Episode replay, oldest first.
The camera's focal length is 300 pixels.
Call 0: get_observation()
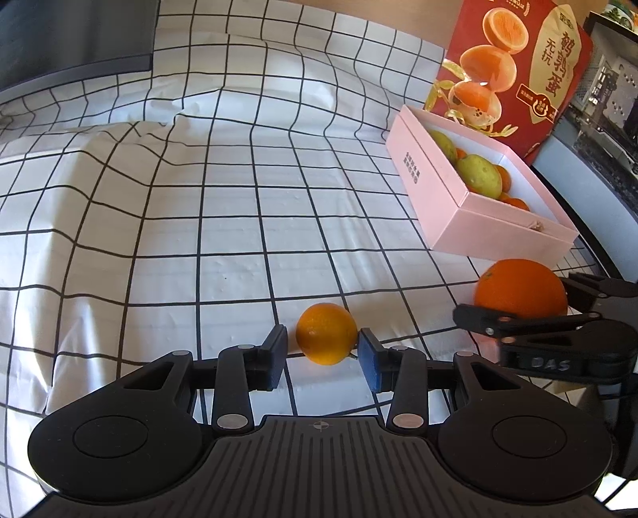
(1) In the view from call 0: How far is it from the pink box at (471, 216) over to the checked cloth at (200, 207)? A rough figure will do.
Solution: Roughly 224 mm.
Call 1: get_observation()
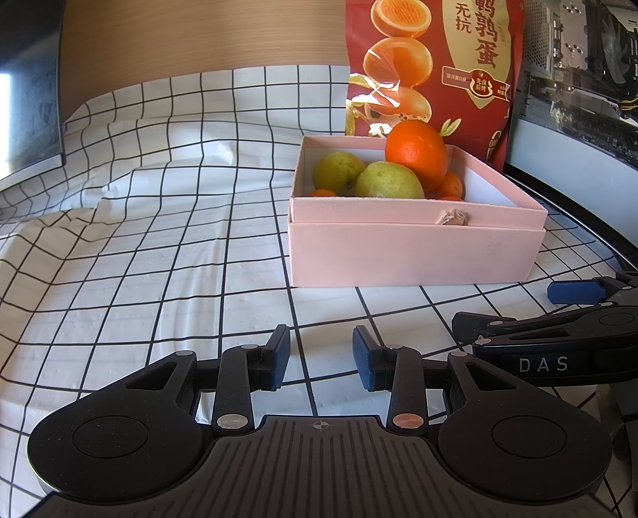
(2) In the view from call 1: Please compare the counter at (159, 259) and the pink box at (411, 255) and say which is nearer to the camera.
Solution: It's the pink box.
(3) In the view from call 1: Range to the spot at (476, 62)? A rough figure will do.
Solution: Its depth is about 286 mm.
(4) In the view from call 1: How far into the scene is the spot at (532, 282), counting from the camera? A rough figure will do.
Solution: That's 217 mm.
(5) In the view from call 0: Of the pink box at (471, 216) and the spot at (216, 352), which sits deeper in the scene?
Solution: The pink box at (471, 216), by depth.
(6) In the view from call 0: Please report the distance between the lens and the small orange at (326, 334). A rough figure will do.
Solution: The small orange at (326, 334) sits about 143 mm away.
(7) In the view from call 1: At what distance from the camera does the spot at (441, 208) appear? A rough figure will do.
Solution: I'd say 180 mm.
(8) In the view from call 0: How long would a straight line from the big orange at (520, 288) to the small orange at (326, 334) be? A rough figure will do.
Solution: About 140 mm.
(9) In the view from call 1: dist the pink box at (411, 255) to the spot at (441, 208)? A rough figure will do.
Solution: Roughly 39 mm in a straight line.
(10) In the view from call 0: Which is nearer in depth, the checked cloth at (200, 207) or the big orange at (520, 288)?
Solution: The closer one is the big orange.
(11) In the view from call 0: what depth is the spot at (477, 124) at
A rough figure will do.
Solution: Maybe 368 mm.
